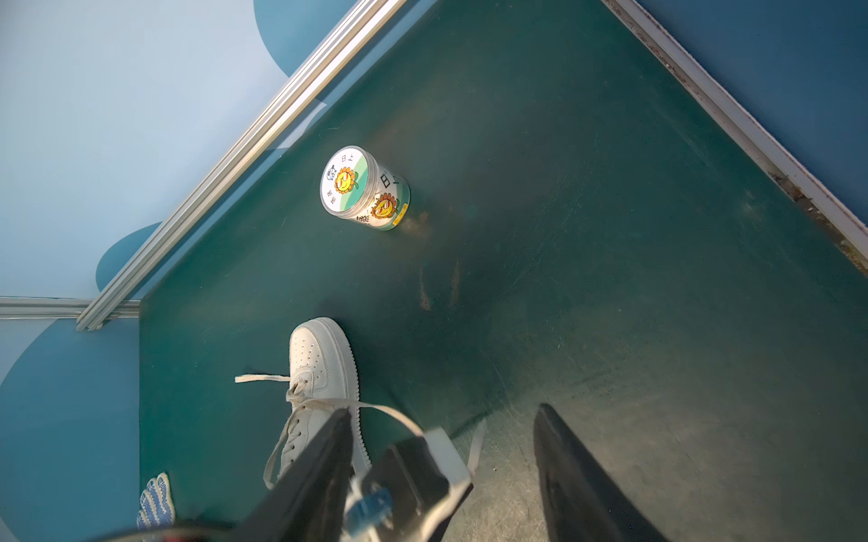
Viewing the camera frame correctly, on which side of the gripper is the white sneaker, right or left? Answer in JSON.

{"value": "left"}

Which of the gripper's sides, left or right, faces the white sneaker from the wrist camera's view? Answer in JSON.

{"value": "left"}

